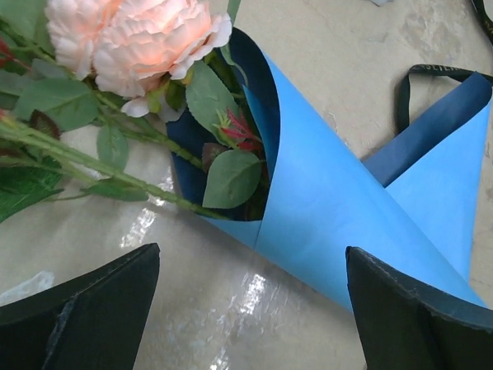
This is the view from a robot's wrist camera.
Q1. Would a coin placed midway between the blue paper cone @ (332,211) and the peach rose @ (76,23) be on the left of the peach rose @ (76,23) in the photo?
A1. No.

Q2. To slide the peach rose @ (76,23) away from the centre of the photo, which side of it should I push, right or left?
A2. Right.

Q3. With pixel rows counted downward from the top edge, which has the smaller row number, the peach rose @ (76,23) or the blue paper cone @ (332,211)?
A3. The peach rose.

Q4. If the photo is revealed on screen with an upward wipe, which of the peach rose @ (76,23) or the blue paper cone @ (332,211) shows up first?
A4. The blue paper cone.

